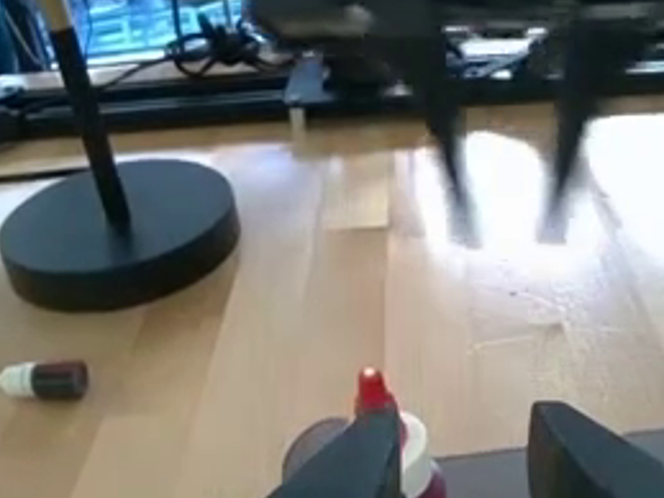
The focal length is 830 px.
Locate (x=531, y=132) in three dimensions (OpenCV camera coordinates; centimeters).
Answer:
(16.1, -9.3, 66.6)

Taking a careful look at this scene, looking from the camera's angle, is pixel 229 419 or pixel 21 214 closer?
pixel 229 419

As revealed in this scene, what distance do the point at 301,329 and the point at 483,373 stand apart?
0.359 ft

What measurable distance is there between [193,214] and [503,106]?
1.010 feet

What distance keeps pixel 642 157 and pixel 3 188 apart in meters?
0.497

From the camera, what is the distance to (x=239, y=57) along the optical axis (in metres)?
0.828

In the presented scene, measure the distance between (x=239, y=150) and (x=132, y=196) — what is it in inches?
5.46

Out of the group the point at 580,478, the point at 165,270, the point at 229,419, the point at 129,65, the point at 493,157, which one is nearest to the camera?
the point at 580,478

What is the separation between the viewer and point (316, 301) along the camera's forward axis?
1.624ft

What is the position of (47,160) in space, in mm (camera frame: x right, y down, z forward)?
(-238, -73, 713)

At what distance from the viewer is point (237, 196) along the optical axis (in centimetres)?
62.6

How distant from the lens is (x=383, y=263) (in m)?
0.523

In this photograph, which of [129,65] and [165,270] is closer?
[165,270]

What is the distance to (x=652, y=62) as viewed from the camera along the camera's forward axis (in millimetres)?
720

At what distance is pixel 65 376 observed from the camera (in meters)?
0.433

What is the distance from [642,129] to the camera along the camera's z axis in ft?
2.141

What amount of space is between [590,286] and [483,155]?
0.615ft

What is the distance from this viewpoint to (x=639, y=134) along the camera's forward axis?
0.648m

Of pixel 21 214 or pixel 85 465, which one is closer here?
pixel 85 465

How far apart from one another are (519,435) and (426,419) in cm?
4.5

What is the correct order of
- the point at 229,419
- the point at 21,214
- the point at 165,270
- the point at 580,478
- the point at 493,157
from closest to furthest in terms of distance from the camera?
the point at 580,478 < the point at 229,419 < the point at 165,270 < the point at 21,214 < the point at 493,157

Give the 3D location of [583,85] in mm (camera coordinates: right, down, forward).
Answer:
(89, -58, 294)

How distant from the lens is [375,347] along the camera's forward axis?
0.452m
